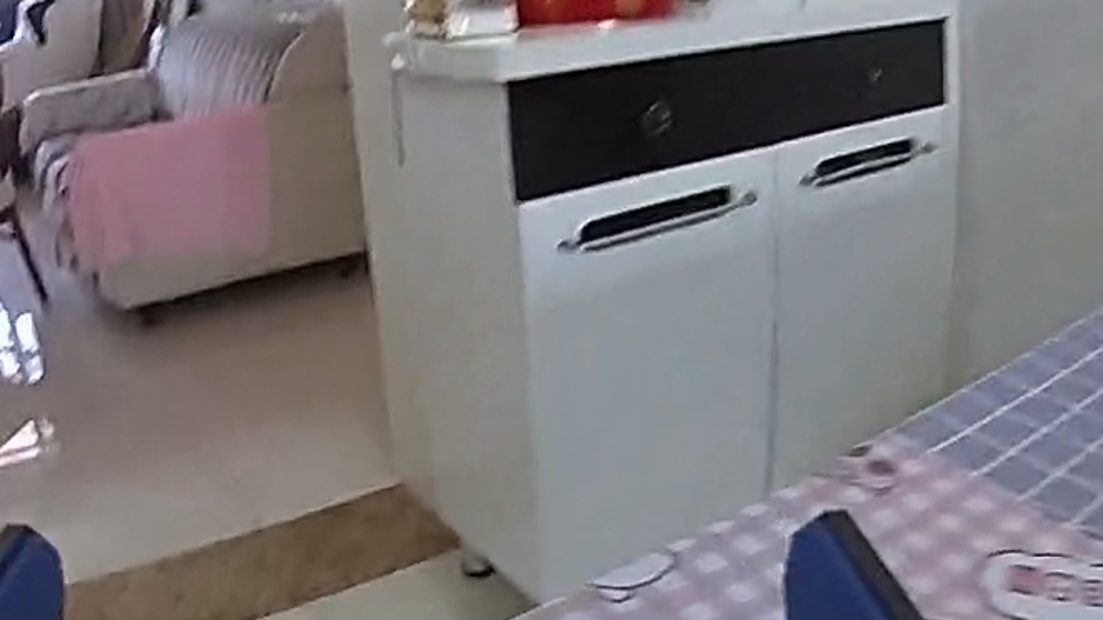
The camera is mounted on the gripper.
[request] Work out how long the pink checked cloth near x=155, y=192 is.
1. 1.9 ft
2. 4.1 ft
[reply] 1.
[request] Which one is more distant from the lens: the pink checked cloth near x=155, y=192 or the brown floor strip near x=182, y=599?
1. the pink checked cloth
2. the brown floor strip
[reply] 1.
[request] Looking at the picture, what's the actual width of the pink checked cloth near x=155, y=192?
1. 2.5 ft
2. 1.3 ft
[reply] 2.
